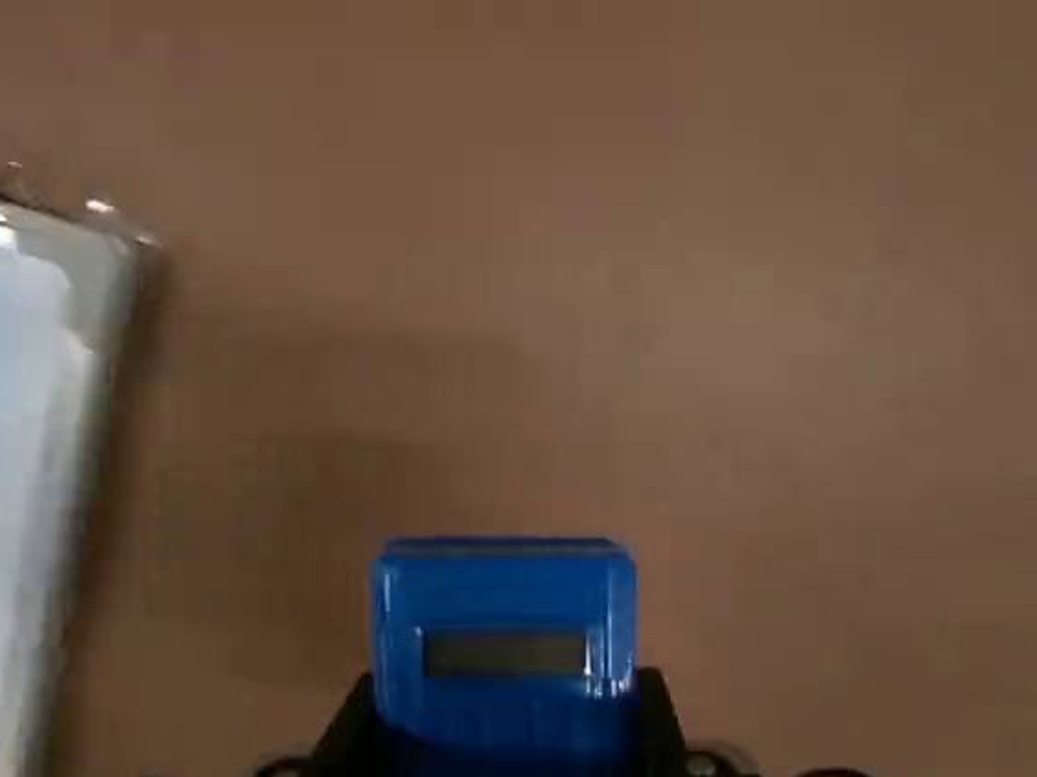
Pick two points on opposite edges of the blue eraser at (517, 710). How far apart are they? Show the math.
Physical size: about 4.7 cm
Edge pixels: (378, 710), (634, 710)
Size in pixels = 634 - 378 = 256 px
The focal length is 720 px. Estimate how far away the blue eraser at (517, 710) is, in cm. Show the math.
Depth = focal length * physical size / size in pixels = 720 * 4.7 / 256 = 13.2 cm
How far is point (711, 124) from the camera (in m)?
0.298
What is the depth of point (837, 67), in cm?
29.8
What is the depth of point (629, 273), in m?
0.305
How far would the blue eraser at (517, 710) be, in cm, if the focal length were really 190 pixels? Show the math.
Depth = focal length * physical size / size in pixels = 190 * 4.7 / 256 = 3.5 cm
